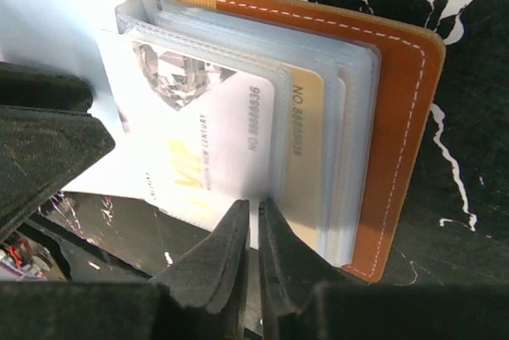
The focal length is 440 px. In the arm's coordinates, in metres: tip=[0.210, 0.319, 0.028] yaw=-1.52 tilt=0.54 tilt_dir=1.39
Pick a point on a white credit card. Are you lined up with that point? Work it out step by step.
White credit card: pixel (208, 142)
Where the gripper would land: (273, 180)
Gap right in the image ≈ -0.014 m
Gap up in the image ≈ 0.026 m
Image right, in the arm's axes = (cos(yaw), sin(yaw)) = (cos(-1.52), sin(-1.52)) = (0.051, -0.999)
Image up, in the arm's axes = (-sin(yaw), cos(yaw)) = (0.999, 0.051)
Move = gap right × image right + gap up × image up = -0.014 × (0.051, -0.999) + 0.026 × (0.999, 0.051) = (0.025, 0.015) m
Goal = tip + move = (0.210, 0.319) + (0.025, 0.015) = (0.235, 0.334) m
Length of the move = √(0.025² + 0.015²) = 0.029 m
Lined up (within 0.02 m)? 0.029 ≥ 0.02, so no
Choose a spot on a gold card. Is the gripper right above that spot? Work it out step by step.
Gold card: pixel (306, 158)
Where the gripper would land: (273, 180)
Gap right in the image ≈ 0.018 m
Gap up in the image ≈ 0.031 m
Image right, in the arm's axes = (cos(yaw), sin(yaw)) = (cos(-1.52), sin(-1.52)) = (0.051, -0.999)
Image up, in the arm's axes = (-sin(yaw), cos(yaw)) = (0.999, 0.051)
Move = gap right × image right + gap up × image up = 0.018 × (0.051, -0.999) + 0.031 × (0.999, 0.051) = (0.032, -0.016) m
Goal = tip + move = (0.210, 0.319) + (0.032, -0.016) = (0.242, 0.303) m
Length of the move = √(0.032² + (-0.016)²) = 0.036 m
Lined up (within 0.02 m)? 0.036 ≥ 0.02, so no
